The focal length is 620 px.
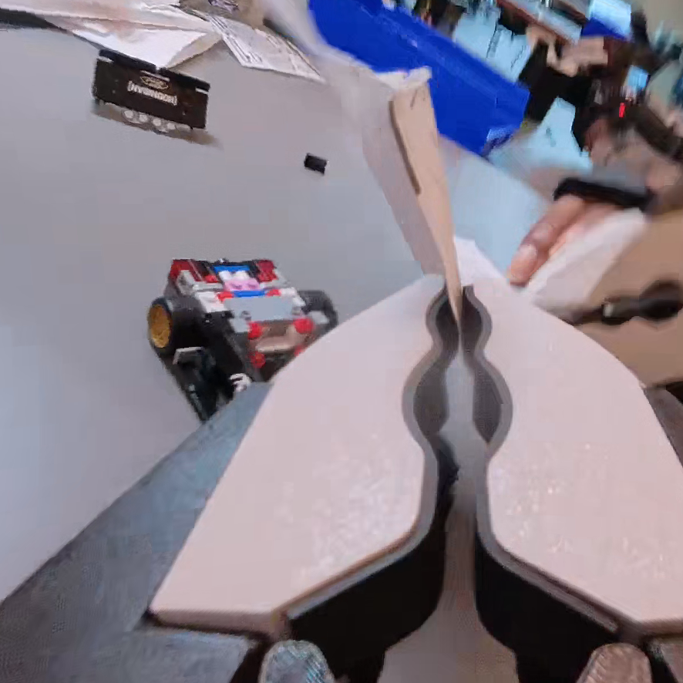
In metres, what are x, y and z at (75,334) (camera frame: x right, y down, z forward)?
(-0.098, -0.003, 0.271)

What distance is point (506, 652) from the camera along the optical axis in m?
0.223

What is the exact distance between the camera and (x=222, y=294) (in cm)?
28.5

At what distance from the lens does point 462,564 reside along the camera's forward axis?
9.72 inches

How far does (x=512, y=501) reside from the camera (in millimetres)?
73

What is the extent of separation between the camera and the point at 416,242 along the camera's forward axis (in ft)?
0.385

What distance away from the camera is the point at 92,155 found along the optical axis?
37.5cm

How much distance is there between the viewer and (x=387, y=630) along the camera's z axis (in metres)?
0.073

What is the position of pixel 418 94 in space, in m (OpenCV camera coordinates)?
(0.014, -0.042, 0.103)

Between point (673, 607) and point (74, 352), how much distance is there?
0.797ft

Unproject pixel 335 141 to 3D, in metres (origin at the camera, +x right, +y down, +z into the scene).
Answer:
(0.003, -0.174, 0.544)

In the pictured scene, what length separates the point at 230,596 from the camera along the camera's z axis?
69 mm

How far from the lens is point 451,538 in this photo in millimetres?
255
